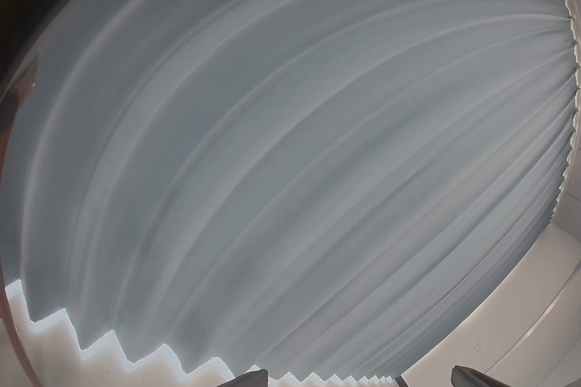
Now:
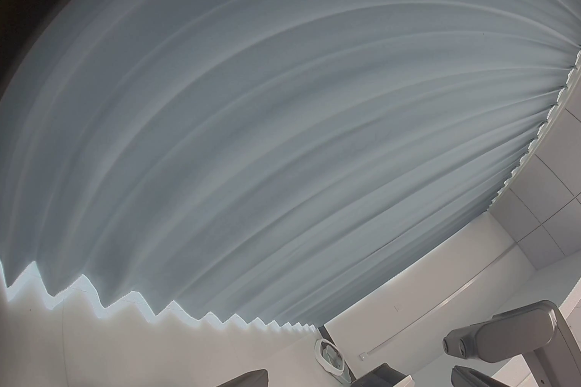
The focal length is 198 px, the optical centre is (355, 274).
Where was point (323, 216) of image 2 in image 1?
[390, 272]
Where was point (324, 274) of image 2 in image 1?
[397, 326]
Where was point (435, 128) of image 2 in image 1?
[481, 159]
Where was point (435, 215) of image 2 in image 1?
[501, 243]
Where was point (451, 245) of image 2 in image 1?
[523, 269]
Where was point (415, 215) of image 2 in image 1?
[480, 249]
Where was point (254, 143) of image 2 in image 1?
[316, 219]
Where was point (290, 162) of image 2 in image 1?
[351, 228]
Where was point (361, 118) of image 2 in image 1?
[409, 171]
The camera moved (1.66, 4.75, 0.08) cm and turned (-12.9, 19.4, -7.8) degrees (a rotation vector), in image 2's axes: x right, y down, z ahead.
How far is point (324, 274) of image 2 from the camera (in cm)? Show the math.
In image 1: (397, 326)
Lens distortion: small
With the camera's turn undone = (397, 326) rotated by (12.9, -19.4, 7.8) degrees = (325, 280)
Parallax in y = 280 - 274 = 6 px, too small to triangulate
Depth by eye ≈ 121.9 cm
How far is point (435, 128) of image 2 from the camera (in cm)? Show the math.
In image 1: (481, 159)
Lens distortion: too large to triangulate
Depth by eye ≈ 60.2 cm
